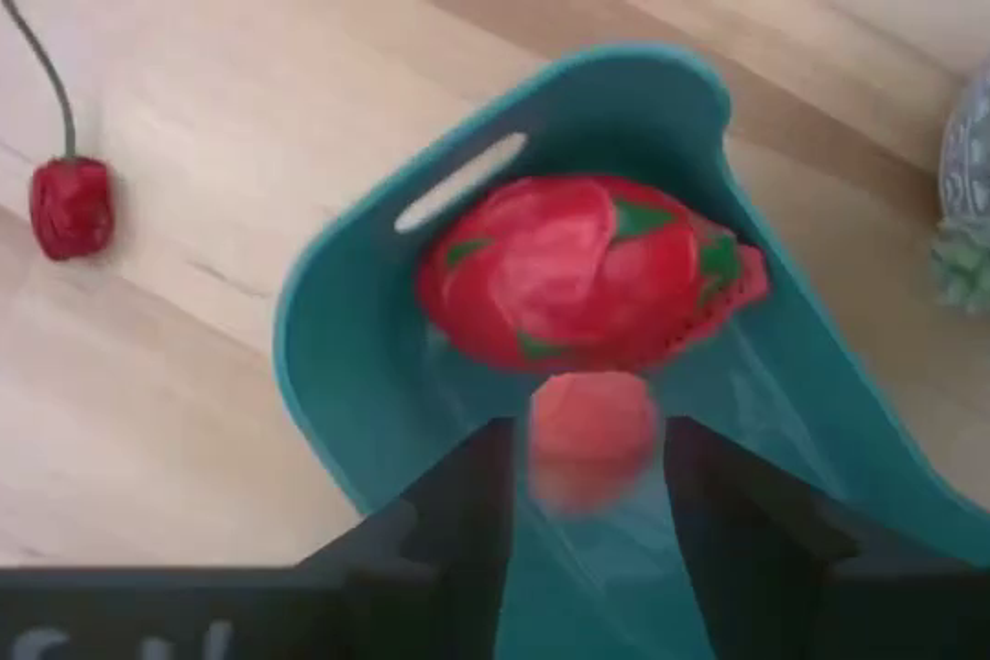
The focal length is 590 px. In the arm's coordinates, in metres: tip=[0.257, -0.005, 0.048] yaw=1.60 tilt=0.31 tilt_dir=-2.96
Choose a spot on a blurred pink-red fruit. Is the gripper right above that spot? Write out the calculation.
Blurred pink-red fruit: at (593, 431)
Spot straight below the gripper: (598, 433)
Gap right in the picture ≈ -0.001 m
Gap up in the picture ≈ 0.002 m
Picture right, in the arm's axes = (cos(yaw), sin(yaw)) = (cos(1.60), sin(1.60)) = (-0.029, 1.000)
Picture up, in the arm's axes = (-sin(yaw), cos(yaw)) = (-1.000, -0.029)
Move = gap right · picture right + gap up · picture up = -0.001 · (-0.029, 1.000) + 0.002 · (-1.000, -0.029) = (-0.002, -0.001) m
New position = tip + move = (0.257, -0.005) + (-0.002, -0.001) = (0.255, -0.006) m
Distance to move = √((-0.002)² + (-0.001)²) = 0.002 m
Lined up (within 0.02 m)? 0.002 < 0.02, so yes
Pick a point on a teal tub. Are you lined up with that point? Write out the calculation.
Teal tub: at (354, 369)
Spot straight below the gripper: (598, 433)
Gap right in the picture ≈ -0.053 m
Gap up in the picture ≈ 0.009 m
Picture right, in the arm's axes = (cos(yaw), sin(yaw)) = (cos(1.60), sin(1.60)) = (-0.029, 1.000)
Picture up, in the arm's axes = (-sin(yaw), cos(yaw)) = (-1.000, -0.029)
Move = gap right · picture right + gap up · picture up = -0.053 · (-0.029, 1.000) + 0.009 · (-1.000, -0.029) = (-0.007, -0.053) m
New position = tip + move = (0.257, -0.005) + (-0.007, -0.053) = (0.250, -0.058) m
Distance to move = √((-0.007)² + (-0.053)²) = 0.053 m
Lined up (within 0.02 m)? 0.053 ≥ 0.02, so no
